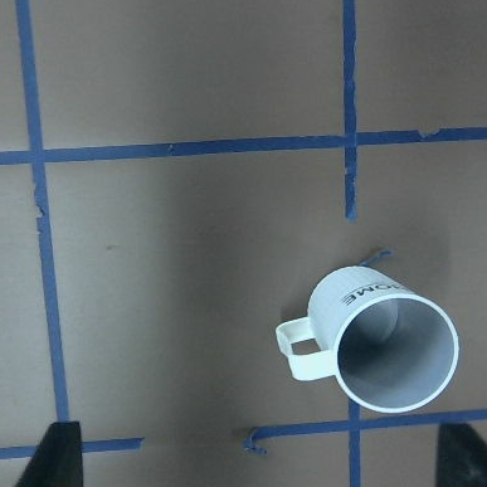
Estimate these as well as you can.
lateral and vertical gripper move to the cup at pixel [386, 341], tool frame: Right: 128mm; down: 69mm.
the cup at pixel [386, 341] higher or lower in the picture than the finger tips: Higher.
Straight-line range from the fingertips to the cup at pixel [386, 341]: 338mm.
